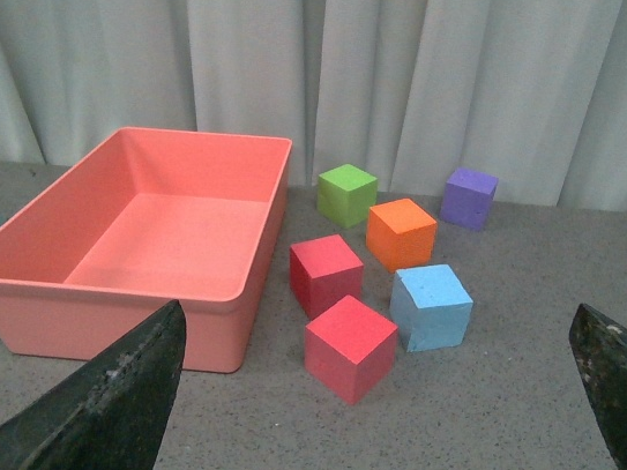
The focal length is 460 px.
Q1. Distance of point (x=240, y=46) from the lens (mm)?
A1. 638 mm

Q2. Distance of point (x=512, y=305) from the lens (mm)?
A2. 518 mm

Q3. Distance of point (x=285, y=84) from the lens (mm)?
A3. 654 mm

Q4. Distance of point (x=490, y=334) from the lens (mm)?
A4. 479 mm

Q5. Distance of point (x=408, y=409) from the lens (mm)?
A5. 402 mm

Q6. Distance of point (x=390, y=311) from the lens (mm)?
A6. 491 mm

